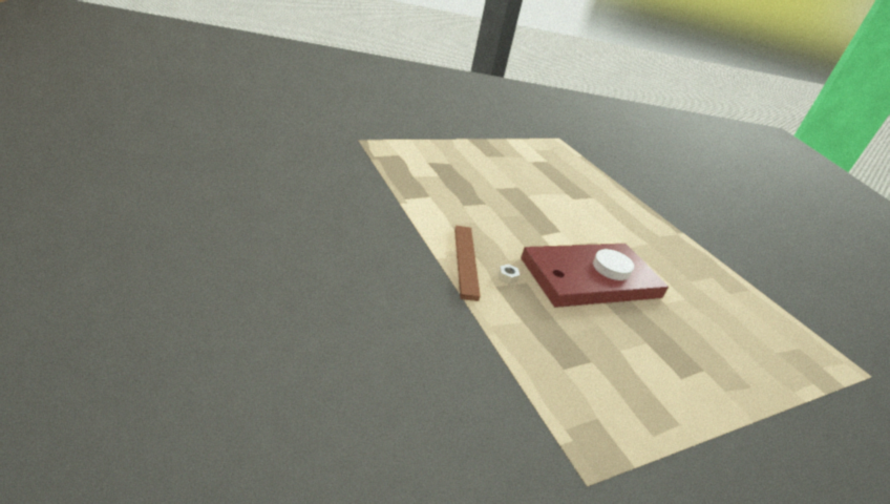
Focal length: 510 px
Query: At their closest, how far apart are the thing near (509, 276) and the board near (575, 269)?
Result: about 1.3 cm
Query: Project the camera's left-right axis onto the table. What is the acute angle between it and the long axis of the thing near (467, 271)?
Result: about 88 degrees
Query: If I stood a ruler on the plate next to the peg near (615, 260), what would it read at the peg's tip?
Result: about 0.7 cm
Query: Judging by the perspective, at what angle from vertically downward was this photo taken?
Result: about 56 degrees
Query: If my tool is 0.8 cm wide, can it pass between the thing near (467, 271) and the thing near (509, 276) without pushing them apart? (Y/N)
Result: Y
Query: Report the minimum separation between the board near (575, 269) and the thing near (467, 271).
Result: about 3.7 cm
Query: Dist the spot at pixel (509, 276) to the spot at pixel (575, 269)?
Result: about 5.1 cm
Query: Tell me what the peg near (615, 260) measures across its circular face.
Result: about 2.8 cm
